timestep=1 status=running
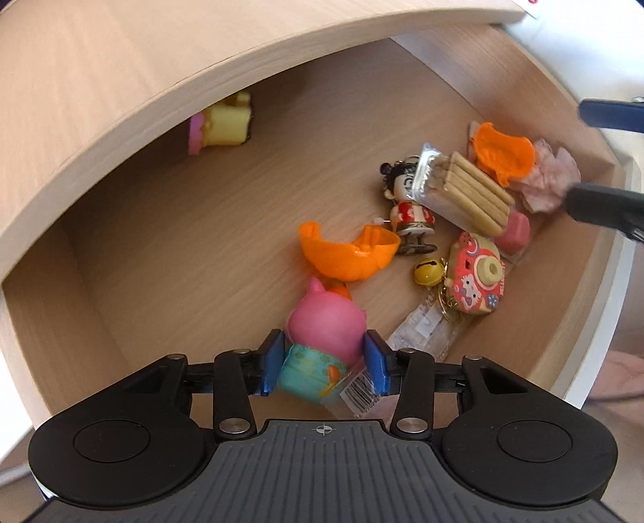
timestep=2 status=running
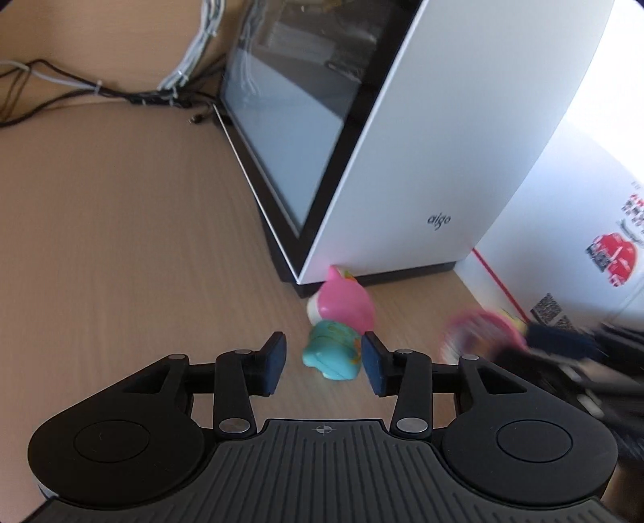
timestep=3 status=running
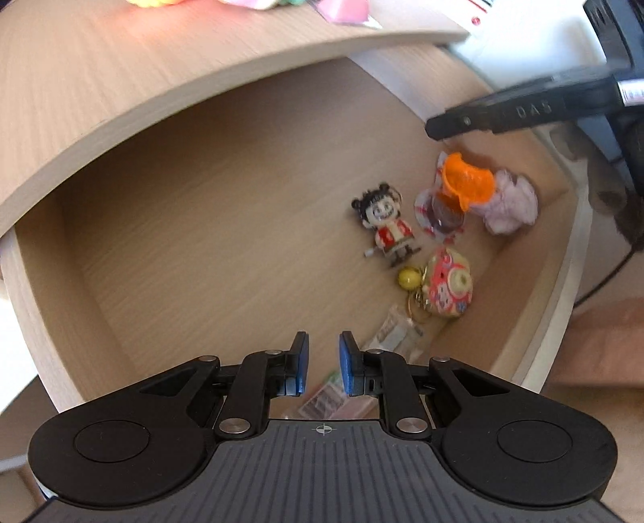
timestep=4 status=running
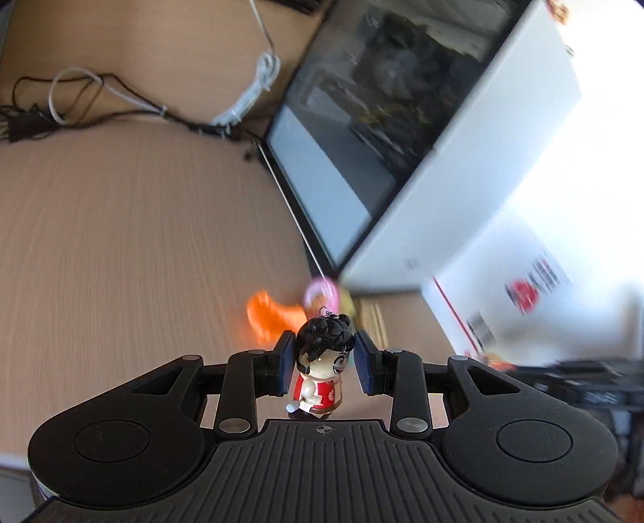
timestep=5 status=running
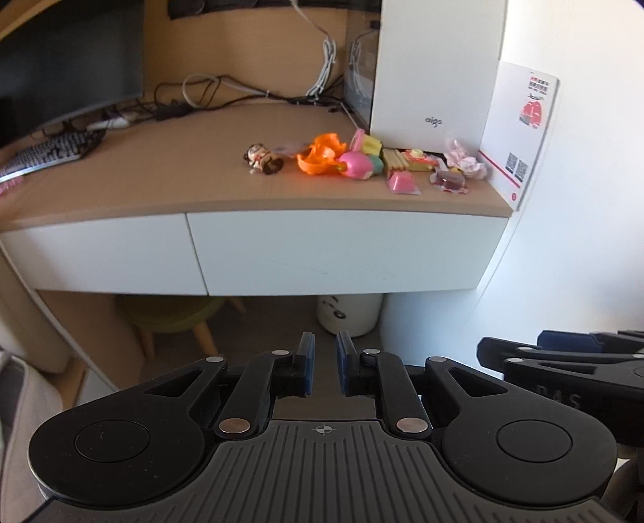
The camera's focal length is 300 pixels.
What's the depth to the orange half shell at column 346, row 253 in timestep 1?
around 14.9 centimetres
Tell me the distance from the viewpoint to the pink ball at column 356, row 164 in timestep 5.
around 38.3 centimetres
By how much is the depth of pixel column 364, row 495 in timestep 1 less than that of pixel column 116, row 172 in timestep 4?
30.1 centimetres
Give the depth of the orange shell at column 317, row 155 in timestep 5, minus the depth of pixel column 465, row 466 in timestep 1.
36.4 centimetres
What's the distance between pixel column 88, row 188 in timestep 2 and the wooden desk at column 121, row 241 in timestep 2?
around 9.7 centimetres
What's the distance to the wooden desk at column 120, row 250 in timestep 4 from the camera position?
around 27.3 centimetres
